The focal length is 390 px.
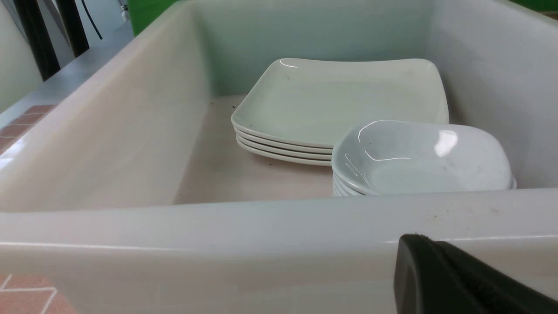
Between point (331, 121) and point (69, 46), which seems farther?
point (69, 46)

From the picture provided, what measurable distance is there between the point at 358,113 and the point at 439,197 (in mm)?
338

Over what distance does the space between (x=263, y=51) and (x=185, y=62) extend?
5.55 inches

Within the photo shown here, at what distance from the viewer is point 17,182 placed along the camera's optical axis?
0.205 meters

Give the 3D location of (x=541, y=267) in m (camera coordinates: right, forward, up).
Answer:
(0.090, 0.137, -0.037)

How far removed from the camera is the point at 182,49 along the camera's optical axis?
49.1 cm

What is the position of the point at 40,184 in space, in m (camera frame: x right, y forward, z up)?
(-0.135, 0.223, -0.013)

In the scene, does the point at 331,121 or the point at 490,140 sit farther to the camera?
the point at 331,121

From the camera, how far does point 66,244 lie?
0.478 ft

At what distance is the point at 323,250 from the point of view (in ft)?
0.444

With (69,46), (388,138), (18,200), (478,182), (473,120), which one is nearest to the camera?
(18,200)

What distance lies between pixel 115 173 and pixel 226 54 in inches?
13.38

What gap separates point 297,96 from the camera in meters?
0.531

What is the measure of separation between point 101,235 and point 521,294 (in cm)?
13.4

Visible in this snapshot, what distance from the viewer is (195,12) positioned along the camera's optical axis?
54.6cm

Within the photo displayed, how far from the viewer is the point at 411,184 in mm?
325

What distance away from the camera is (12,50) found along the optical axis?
137.7 cm

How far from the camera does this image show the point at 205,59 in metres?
0.578

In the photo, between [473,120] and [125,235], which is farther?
[473,120]

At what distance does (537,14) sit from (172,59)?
37.4 centimetres

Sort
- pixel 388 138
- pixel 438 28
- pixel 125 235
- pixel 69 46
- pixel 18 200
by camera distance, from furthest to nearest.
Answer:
pixel 69 46 > pixel 438 28 > pixel 388 138 > pixel 18 200 > pixel 125 235

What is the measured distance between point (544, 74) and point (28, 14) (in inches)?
33.91

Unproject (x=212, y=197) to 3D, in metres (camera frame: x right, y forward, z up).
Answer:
(-0.070, 0.399, -0.036)
